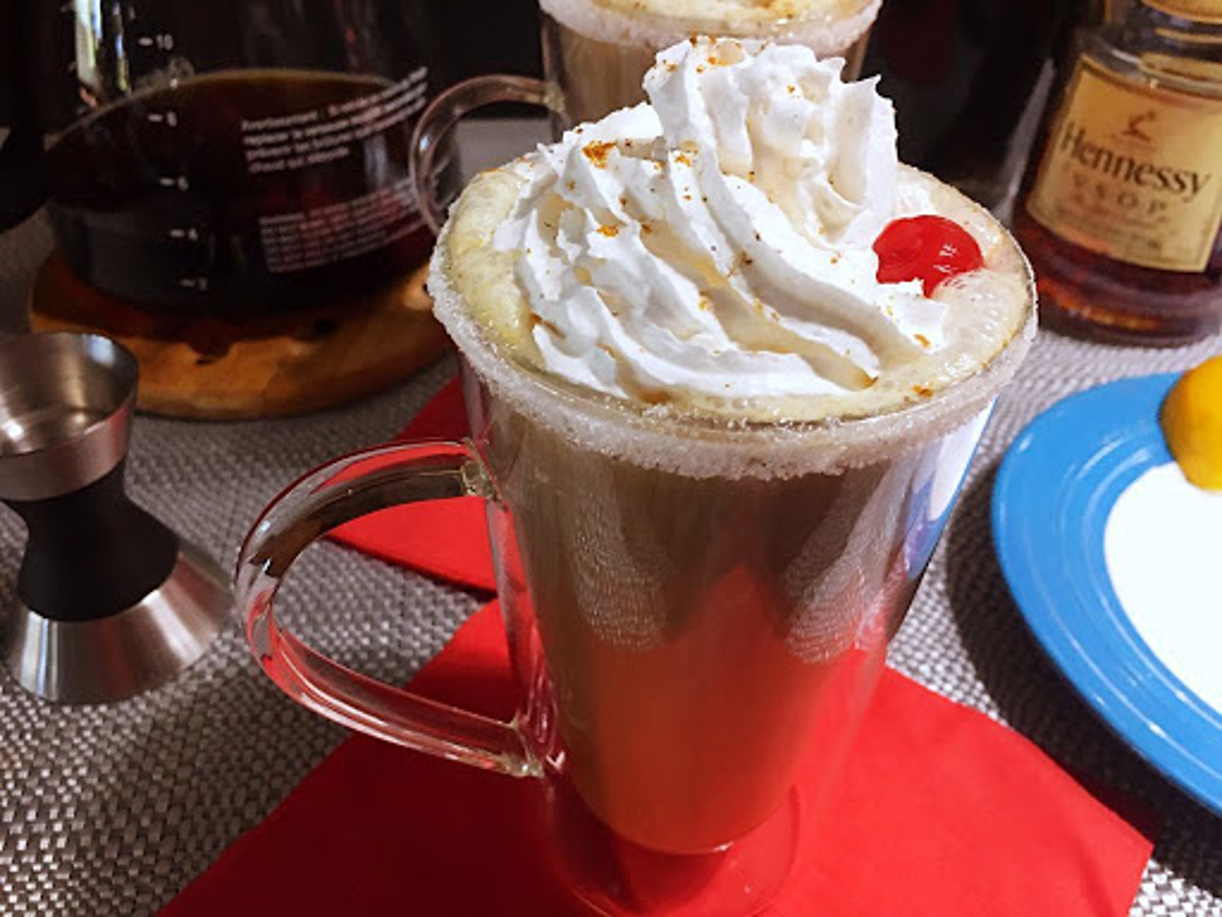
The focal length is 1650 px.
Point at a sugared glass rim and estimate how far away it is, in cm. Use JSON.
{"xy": [707, 431], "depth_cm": 23.5}
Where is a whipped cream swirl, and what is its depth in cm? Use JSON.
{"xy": [724, 235], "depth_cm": 25.4}
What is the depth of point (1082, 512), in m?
0.391
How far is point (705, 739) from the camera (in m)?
0.294
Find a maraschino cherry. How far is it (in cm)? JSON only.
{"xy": [924, 251], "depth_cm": 26.7}
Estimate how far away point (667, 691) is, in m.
0.286
